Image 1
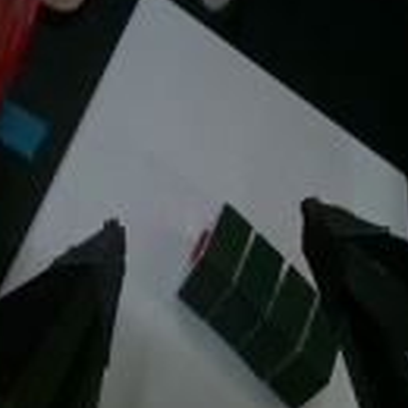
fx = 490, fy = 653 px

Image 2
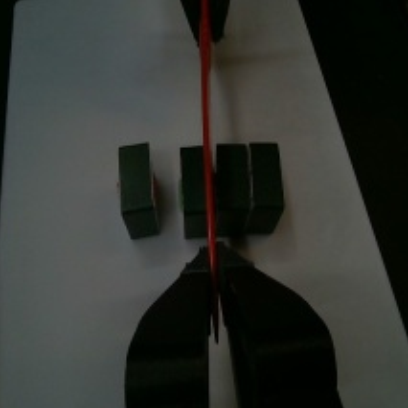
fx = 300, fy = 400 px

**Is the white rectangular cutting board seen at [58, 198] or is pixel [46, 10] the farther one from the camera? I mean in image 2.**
Pixel [46, 10].

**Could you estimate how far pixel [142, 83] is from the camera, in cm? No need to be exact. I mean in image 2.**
25 centimeters.

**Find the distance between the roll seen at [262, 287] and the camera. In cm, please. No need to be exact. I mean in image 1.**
27 centimeters.

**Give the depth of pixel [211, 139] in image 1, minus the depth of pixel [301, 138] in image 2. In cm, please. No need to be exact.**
11 centimeters.

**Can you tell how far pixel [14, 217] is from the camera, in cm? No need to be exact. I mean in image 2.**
21 centimeters.

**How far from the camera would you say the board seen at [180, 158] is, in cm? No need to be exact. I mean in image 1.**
34 centimeters.

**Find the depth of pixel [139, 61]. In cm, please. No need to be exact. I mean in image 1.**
35 centimeters.

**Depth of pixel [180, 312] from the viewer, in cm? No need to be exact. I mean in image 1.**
29 centimeters.

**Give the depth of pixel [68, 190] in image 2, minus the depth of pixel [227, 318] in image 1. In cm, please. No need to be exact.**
-6 centimeters.

